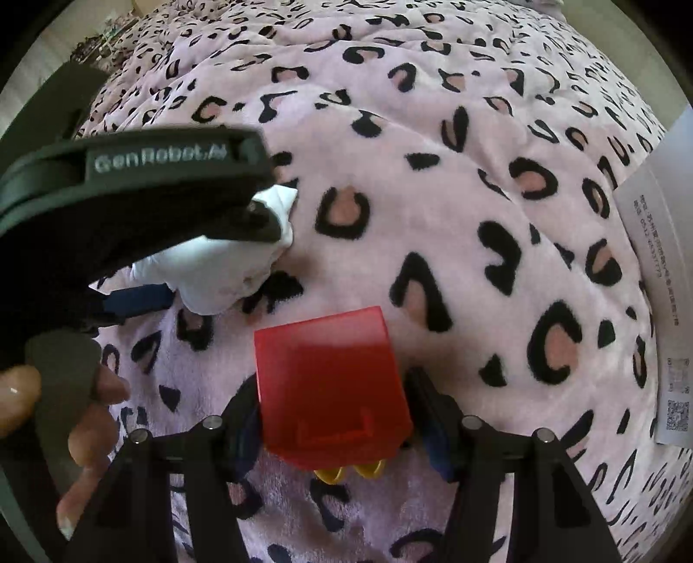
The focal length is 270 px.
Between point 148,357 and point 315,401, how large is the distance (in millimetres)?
134

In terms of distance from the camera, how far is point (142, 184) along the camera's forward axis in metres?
0.04

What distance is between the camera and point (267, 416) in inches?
3.31

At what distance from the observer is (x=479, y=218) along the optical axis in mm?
106

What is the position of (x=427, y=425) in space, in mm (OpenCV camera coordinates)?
(30, 44, 82)

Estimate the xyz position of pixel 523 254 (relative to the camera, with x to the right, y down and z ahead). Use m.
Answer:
(0.083, -0.020, 0.099)

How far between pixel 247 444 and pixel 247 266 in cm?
7.9

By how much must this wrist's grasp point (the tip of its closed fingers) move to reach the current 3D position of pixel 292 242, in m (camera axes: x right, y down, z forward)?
(-0.026, -0.065, 0.003)

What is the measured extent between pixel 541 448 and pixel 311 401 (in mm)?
79

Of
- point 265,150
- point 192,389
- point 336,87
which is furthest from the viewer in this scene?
point 336,87

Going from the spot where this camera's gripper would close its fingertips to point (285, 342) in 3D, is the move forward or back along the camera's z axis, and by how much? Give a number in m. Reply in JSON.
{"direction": "back", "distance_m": 0.036}

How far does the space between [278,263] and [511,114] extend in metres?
0.19

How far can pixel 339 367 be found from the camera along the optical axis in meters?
0.09

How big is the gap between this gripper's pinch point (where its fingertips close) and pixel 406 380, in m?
0.04

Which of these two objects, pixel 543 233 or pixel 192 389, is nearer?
pixel 543 233

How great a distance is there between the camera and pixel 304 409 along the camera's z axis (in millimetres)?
84

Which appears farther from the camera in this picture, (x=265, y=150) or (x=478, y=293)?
(x=478, y=293)

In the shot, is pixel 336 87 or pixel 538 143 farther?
pixel 336 87

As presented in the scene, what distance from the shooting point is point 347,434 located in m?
0.08

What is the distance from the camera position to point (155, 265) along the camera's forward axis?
103mm

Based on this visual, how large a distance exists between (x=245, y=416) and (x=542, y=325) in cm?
12.8

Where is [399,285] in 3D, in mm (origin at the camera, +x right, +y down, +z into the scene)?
(26, -6, 117)

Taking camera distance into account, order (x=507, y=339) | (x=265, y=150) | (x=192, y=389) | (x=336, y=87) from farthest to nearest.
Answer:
(x=336, y=87), (x=192, y=389), (x=507, y=339), (x=265, y=150)

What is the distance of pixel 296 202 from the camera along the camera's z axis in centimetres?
13.4

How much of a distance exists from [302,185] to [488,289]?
0.11 m

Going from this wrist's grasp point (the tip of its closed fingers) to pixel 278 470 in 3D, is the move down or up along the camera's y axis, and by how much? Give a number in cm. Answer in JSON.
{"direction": "down", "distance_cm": 4.9}

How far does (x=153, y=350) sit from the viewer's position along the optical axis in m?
0.14
